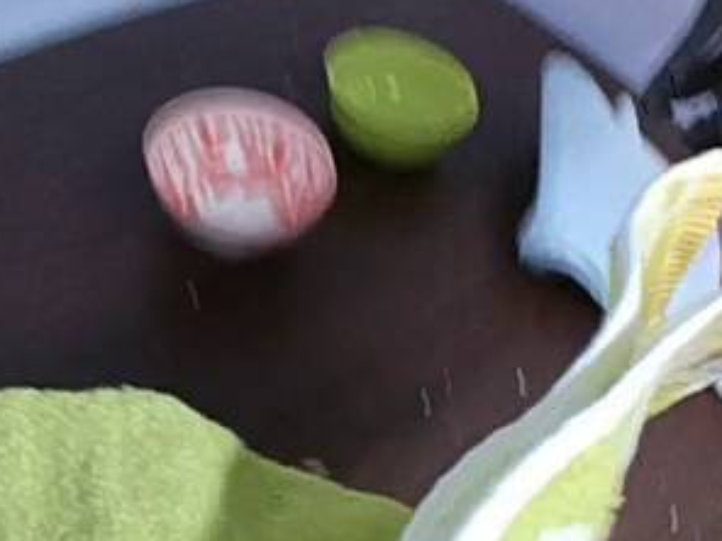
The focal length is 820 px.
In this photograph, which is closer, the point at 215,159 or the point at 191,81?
the point at 215,159

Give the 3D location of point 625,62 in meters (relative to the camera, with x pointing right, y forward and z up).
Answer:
(0.287, 0.838, 0.224)

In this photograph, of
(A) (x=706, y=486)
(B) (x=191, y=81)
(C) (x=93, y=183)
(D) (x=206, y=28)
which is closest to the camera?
(A) (x=706, y=486)

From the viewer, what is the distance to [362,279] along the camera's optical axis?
1.624 feet

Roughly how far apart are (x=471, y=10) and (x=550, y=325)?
14.03 inches

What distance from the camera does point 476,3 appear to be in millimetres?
742

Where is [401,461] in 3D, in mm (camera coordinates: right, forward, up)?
(21, 420, -100)

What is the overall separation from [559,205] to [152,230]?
0.887ft

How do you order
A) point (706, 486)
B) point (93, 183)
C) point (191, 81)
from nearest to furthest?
point (706, 486) → point (93, 183) → point (191, 81)

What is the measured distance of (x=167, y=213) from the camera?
448mm

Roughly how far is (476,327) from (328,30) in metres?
0.301

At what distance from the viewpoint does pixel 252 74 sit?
59.5 centimetres

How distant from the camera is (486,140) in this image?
24.02 inches

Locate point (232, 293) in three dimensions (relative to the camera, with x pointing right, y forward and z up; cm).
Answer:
(-7.3, 46.4, -1.3)

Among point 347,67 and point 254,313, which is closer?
point 254,313

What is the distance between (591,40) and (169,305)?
60.4cm

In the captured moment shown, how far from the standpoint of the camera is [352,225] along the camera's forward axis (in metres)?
0.521

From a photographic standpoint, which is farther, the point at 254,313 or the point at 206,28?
the point at 206,28

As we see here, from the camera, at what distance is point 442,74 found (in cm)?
59.7

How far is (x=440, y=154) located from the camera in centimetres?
57.1

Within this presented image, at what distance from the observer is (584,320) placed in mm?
515

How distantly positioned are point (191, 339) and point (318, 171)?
121 millimetres

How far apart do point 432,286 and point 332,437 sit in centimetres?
12.7
